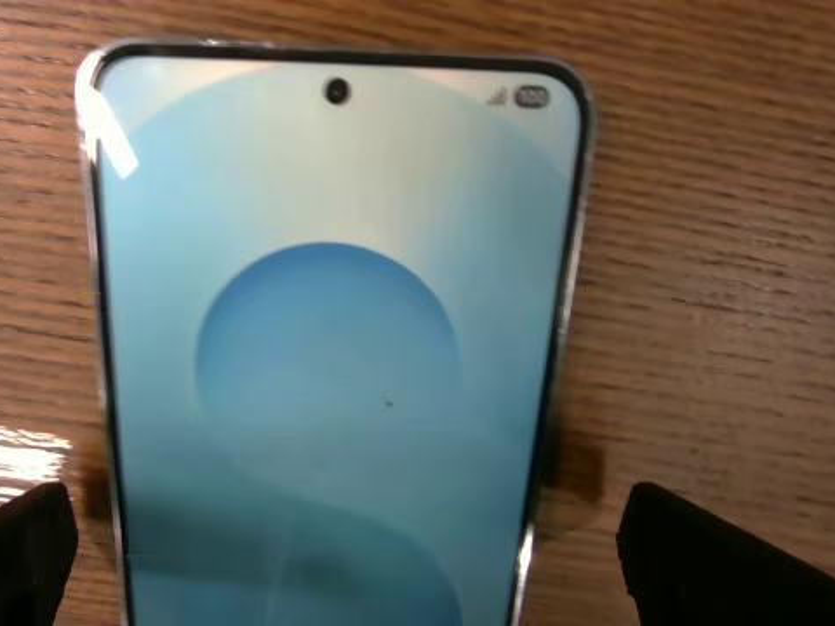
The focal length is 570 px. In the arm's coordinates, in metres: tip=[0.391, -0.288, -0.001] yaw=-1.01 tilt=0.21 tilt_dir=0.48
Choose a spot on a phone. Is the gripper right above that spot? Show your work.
Phone: pixel (336, 348)
Going straight down, the gripper lands at: (346, 511)
Offset right in the picture ≈ -0.003 m
Offset up in the picture ≈ 0.029 m
Picture right, in the arm's axes = (cos(yaw), sin(yaw)) = (cos(-1.01), sin(-1.01)) = (0.532, -0.847)
Picture up, in the arm's axes = (-sin(yaw), cos(yaw)) = (0.847, 0.532)
Move = offset right · picture right + offset up · picture up = -0.003 · (0.532, -0.847) + 0.029 · (0.847, 0.532) = (0.023, 0.018) m
New position = tip + move = (0.391, -0.288) + (0.023, 0.018) = (0.414, -0.270) m
Distance to move = √(0.023² + 0.018²) = 0.029 m
Lined up (within 0.02 m)? 0.029 ≥ 0.02, so no
